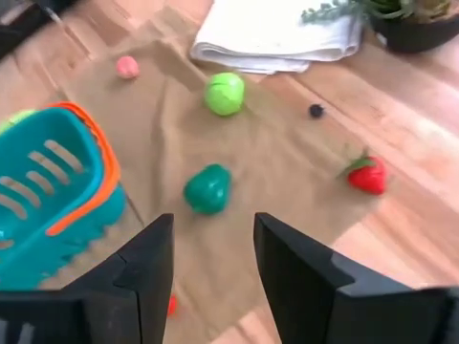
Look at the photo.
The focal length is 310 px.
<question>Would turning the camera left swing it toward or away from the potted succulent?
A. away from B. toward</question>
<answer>A</answer>
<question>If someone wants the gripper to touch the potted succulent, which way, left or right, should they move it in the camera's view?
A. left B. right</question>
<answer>B</answer>
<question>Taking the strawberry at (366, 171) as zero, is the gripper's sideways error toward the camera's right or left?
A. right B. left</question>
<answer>B</answer>
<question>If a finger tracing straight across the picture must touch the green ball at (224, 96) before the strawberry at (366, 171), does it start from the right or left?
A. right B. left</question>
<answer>B</answer>
